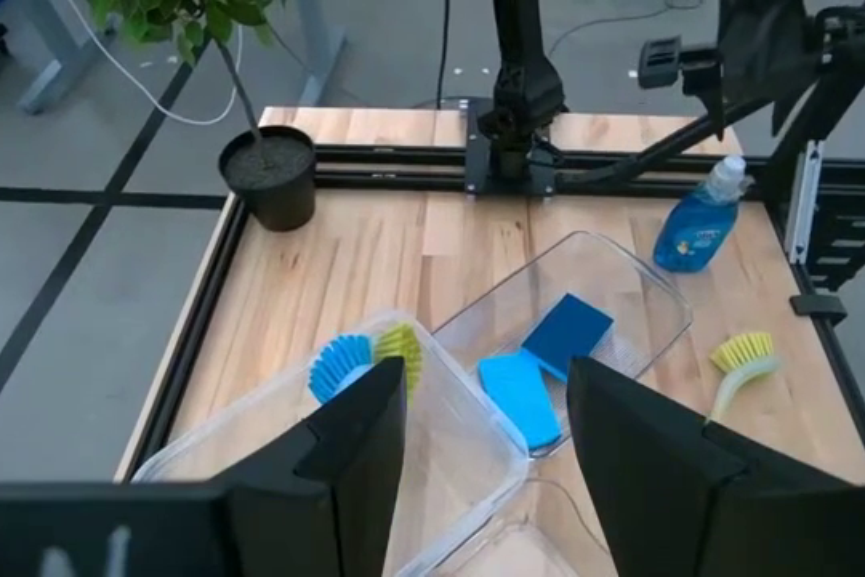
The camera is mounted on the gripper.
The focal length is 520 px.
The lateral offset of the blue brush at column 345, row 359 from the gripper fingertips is 3.5 in to the left.
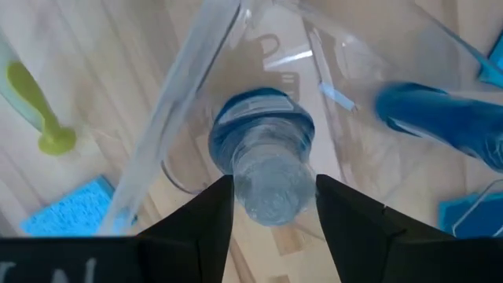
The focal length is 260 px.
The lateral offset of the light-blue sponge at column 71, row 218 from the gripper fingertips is 8.1 in to the left.
